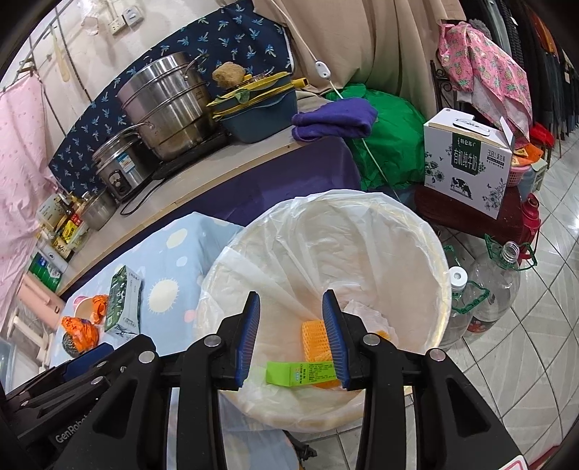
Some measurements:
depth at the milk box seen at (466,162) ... 428 millimeters
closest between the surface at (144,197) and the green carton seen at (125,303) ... The green carton seen at (125,303)
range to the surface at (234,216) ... 614 millimeters
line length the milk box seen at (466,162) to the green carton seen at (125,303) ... 794 millimeters
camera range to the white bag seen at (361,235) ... 270 millimeters
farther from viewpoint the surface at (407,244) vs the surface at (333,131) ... The surface at (333,131)
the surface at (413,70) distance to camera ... 599 millimeters
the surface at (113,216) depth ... 688 millimeters
